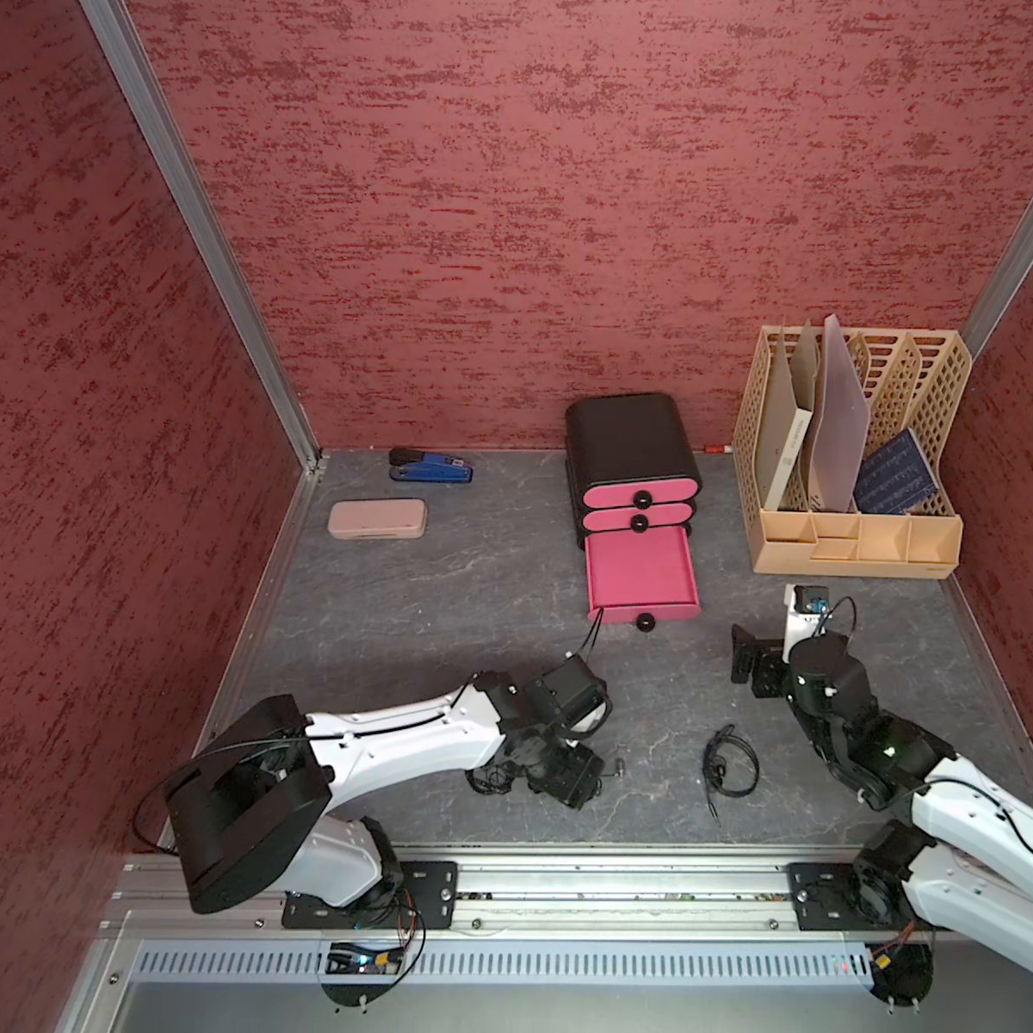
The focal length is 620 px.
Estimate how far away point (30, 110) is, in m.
0.633
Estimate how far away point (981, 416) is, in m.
1.051
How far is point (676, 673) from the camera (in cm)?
94.4
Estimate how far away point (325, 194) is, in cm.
88.1
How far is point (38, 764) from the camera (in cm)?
64.7
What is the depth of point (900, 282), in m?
0.992
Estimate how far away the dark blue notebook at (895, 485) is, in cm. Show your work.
Endpoints: (865, 515), (925, 455)
Actual size ≈ 13.2 cm
Size in pixels = √((925 - 865)² + (515 - 455)²) = 85 px
Depth = focal length × actual size / size in pixels = 620 × 13.2 / 85 = 96.3 cm
